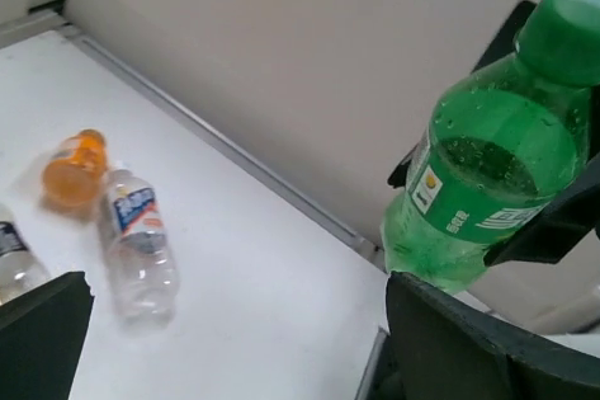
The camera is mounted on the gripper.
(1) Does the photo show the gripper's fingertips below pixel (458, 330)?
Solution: no
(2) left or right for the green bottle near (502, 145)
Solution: right
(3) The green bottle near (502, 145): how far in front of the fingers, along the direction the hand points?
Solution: 0.057 m
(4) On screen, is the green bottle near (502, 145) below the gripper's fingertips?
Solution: no
